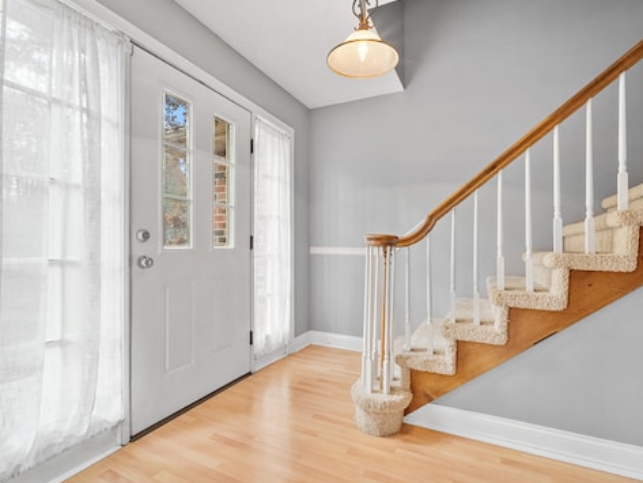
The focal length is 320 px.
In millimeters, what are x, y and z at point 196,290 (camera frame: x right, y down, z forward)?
(-817, 330, 2179)

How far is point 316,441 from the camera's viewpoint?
175 centimetres

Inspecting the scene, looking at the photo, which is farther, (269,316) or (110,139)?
(269,316)

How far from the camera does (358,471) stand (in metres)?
1.51

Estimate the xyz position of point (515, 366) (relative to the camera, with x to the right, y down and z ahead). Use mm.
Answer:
(1052, 674, 1653)

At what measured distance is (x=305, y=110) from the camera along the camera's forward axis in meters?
3.45

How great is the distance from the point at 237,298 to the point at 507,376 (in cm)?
188

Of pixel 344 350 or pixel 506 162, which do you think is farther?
pixel 344 350

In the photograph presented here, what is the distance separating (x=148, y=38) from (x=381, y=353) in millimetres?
2209

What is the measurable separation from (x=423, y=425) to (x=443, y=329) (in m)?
0.62

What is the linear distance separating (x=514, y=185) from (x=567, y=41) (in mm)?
1140

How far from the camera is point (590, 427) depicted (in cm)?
150

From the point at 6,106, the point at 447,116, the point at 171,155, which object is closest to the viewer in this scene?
the point at 6,106

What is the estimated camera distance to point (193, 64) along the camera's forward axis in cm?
215

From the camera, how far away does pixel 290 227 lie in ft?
10.4

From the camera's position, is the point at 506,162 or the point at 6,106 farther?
the point at 506,162

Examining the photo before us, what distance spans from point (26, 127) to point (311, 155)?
8.00ft

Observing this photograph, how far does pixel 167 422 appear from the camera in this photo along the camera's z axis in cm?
195

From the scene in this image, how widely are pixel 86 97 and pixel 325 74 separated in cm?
182

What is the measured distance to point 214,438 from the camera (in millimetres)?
1791

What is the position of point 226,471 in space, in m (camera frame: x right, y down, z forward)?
(-0.44, 1.10, 1.53)

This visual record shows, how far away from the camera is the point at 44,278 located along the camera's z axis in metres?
1.42

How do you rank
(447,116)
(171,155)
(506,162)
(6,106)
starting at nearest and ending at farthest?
(6,106)
(506,162)
(171,155)
(447,116)
